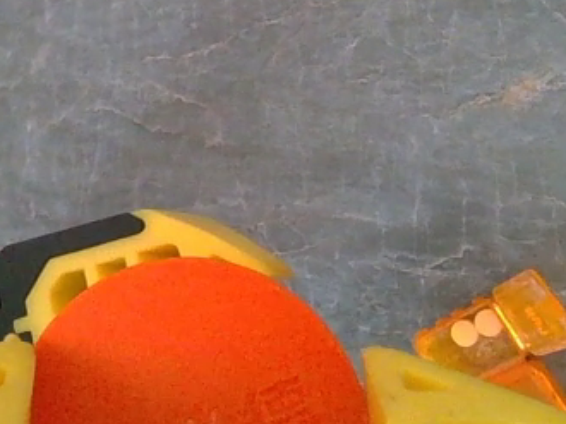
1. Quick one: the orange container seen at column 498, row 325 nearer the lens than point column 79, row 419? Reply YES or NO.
NO
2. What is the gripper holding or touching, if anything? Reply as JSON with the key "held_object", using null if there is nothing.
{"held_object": "round orange object"}
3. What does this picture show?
A yellow and black gripper is around a round orange object above a grey, marbled surface, with an open orange pill box holding two pale tablets off to the right.
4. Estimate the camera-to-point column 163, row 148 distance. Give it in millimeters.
387 mm
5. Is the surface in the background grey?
Yes, the surface is grey.
